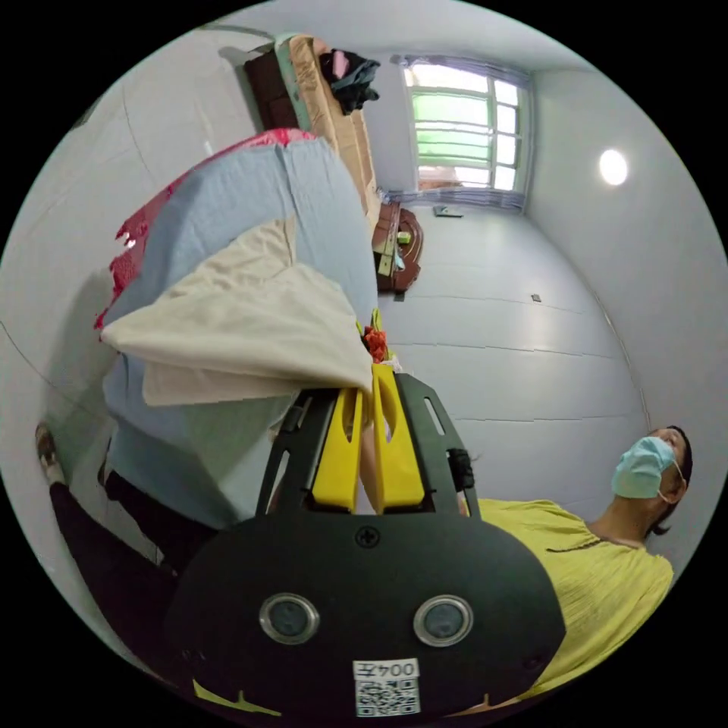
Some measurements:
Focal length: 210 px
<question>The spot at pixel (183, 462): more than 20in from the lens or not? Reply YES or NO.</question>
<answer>NO</answer>
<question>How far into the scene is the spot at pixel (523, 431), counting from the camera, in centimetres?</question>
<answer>111.2cm</answer>
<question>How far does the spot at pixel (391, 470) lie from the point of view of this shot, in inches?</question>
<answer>2.7in</answer>
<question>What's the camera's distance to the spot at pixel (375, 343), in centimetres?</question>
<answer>102.9cm</answer>
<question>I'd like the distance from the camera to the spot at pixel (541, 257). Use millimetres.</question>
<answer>1766mm</answer>
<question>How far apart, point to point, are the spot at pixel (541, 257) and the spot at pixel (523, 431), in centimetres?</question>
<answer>209.8cm</answer>
